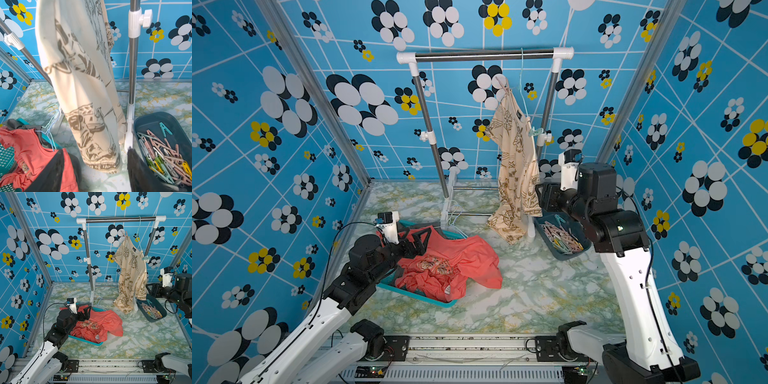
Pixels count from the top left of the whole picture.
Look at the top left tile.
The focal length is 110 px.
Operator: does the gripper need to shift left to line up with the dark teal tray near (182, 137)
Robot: No.
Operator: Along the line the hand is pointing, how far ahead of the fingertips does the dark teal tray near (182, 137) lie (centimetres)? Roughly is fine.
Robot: About 22 cm.
